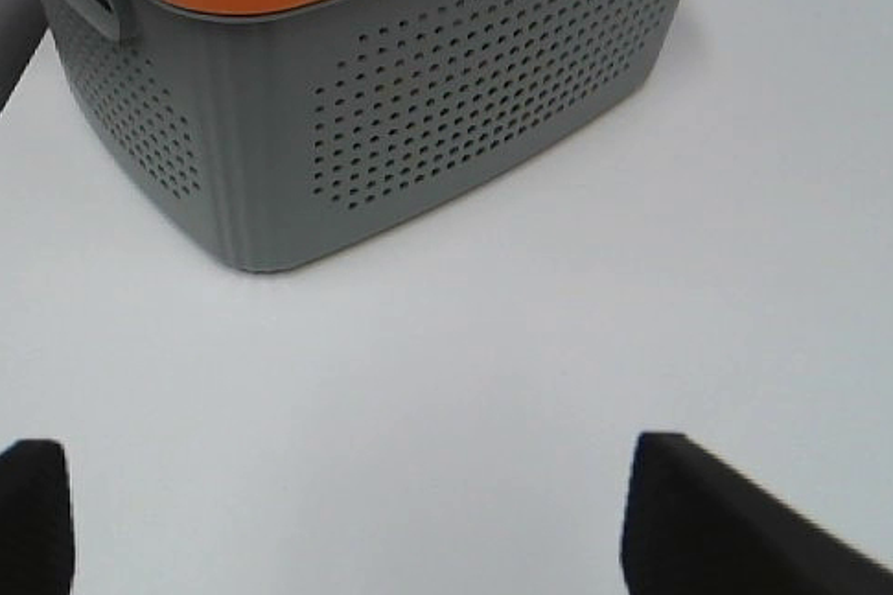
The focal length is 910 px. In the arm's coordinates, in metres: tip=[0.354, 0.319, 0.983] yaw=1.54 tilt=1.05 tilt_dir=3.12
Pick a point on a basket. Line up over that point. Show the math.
Basket: at (496, 102)
Spot straight below the gripper: below the image
Offset right in the image ≈ 0.078 m
Offset up in the image ≈ 0.311 m
Image right, in the arm's axes = (cos(yaw), sin(yaw)) = (cos(1.54), sin(1.54)) = (0.031, 1.000)
Image up, in the arm's axes = (-sin(yaw), cos(yaw)) = (-1.000, 0.031)
Move = offset right * image right + offset up * image up = 0.078 * (0.031, 1.000) + 0.311 * (-1.000, 0.031) = (-0.309, 0.088) m
Goal = tip + move = (0.354, 0.319) + (-0.309, 0.088) = (0.045, 0.407) m
Distance to move = sqrt((-0.309)^2 + 0.088^2) = 0.321 m
Lined up to begin with (within 0.02 m)? 0.321 >= 0.02, so no
